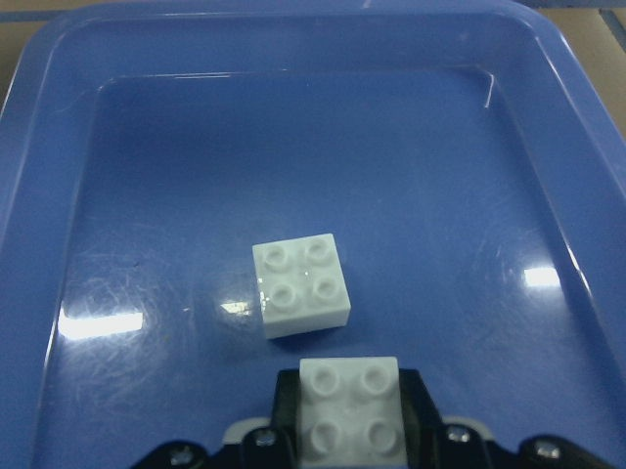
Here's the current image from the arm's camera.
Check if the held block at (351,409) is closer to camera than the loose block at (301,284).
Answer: yes
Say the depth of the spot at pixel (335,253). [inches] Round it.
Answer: around 7 in
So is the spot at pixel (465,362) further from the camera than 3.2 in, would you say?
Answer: yes
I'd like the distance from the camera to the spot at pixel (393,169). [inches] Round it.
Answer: around 9 in
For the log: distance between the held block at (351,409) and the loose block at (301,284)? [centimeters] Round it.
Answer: around 5 cm
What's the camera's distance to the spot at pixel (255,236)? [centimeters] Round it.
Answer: around 20 cm
